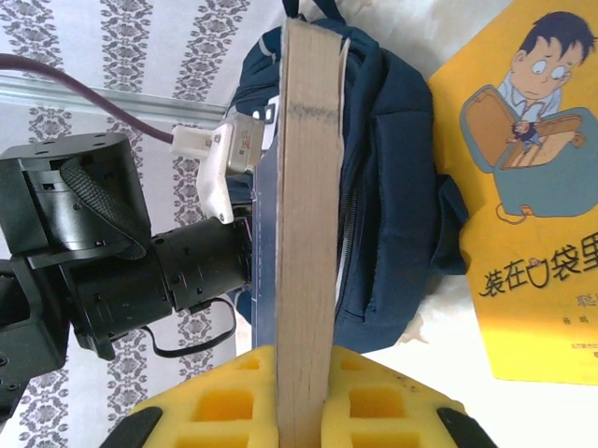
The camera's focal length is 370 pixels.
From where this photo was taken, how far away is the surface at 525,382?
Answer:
approximately 22.1 cm
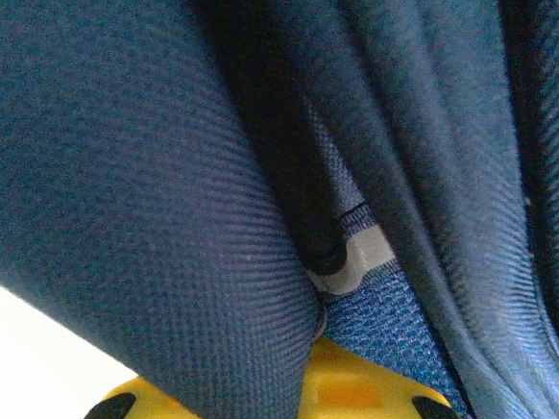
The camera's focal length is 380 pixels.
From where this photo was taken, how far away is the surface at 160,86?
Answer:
approximately 5.3 cm
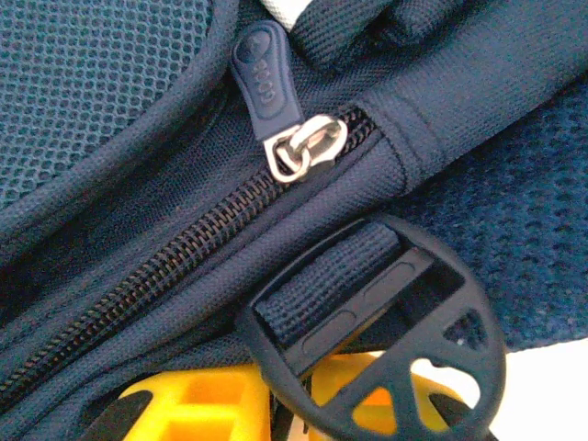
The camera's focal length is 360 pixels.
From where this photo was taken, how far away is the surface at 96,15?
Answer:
approximately 6.3 cm
